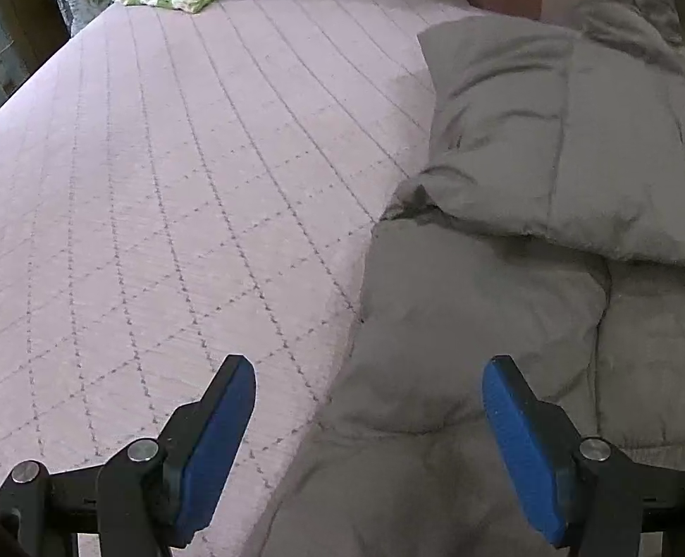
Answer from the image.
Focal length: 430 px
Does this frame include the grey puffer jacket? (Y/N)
Y.
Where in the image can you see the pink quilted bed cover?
(x=126, y=201)
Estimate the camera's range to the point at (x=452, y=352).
14.8 cm.
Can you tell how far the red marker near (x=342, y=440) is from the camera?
Not in this picture.
